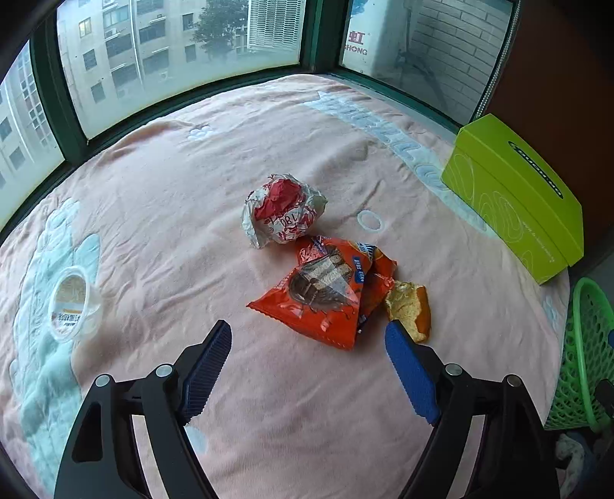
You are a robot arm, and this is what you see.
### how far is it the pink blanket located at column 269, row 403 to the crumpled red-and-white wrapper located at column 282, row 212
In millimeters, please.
Roughly 129 mm.

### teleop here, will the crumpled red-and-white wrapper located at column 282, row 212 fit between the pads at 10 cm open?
Yes

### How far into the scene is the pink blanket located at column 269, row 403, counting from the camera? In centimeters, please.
13.3 cm or so.

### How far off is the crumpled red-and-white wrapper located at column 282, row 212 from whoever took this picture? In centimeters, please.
Somewhere near 16.2 cm.

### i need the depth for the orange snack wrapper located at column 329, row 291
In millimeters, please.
139 mm from the camera.

